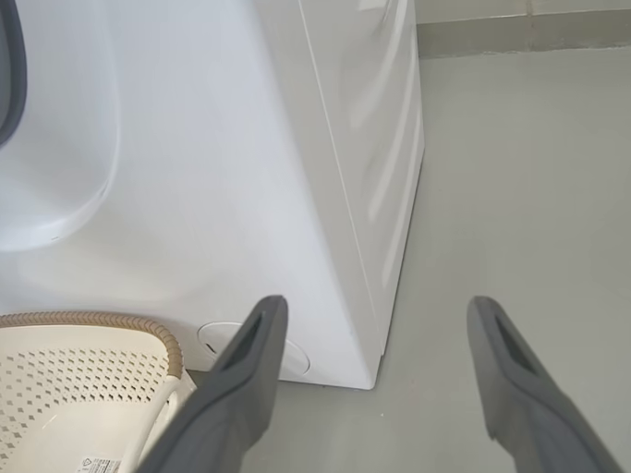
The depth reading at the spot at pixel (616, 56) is 740 mm.
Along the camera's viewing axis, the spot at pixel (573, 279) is 466 mm out.
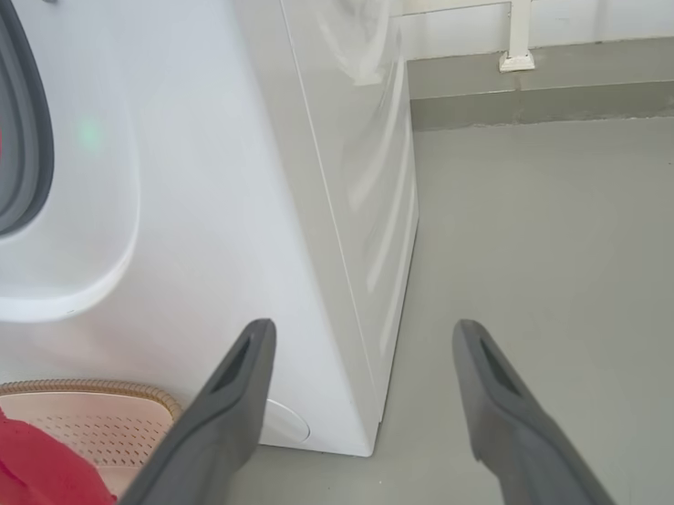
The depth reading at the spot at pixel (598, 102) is 818 mm.
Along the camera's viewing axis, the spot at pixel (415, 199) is 646 mm out.
